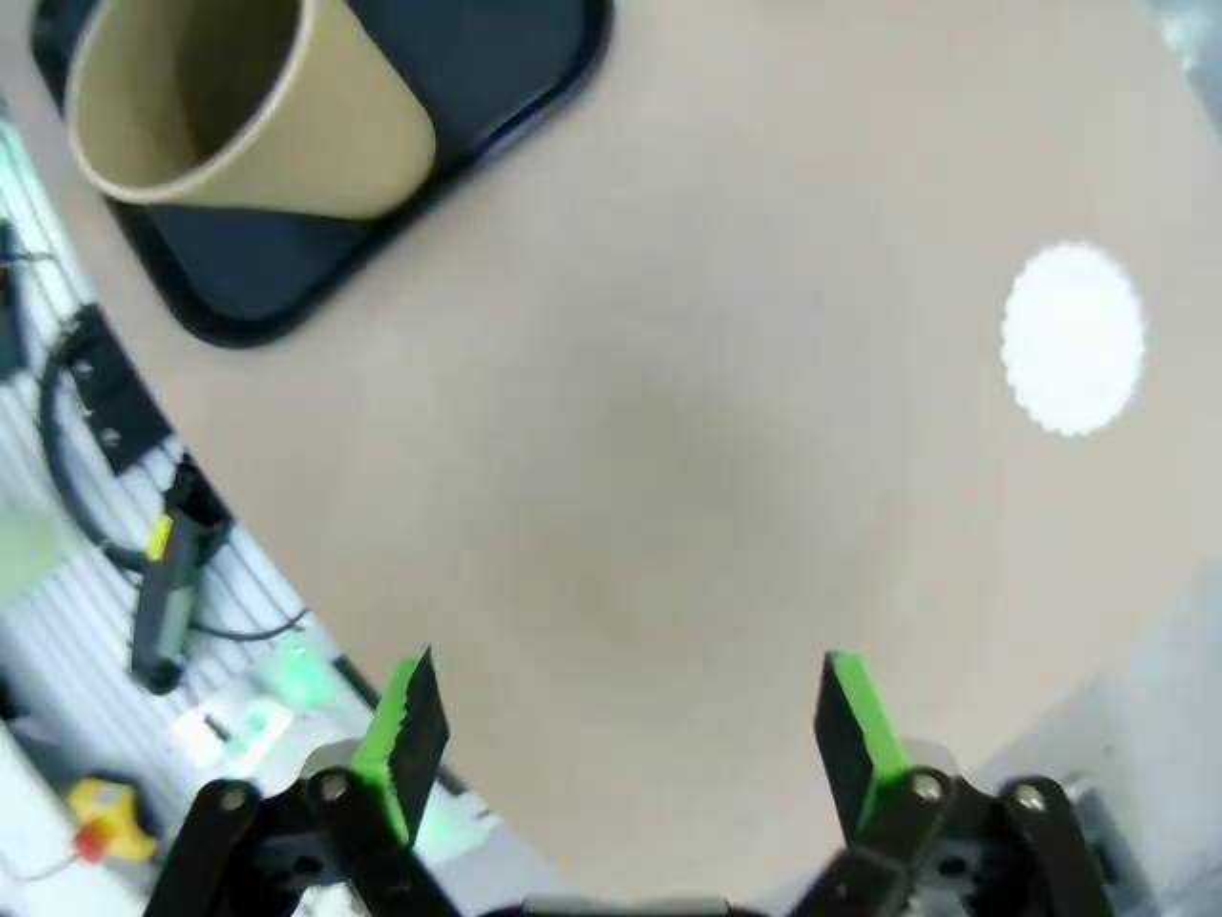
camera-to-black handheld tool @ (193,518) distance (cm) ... 43.5
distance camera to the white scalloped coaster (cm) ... 29.8
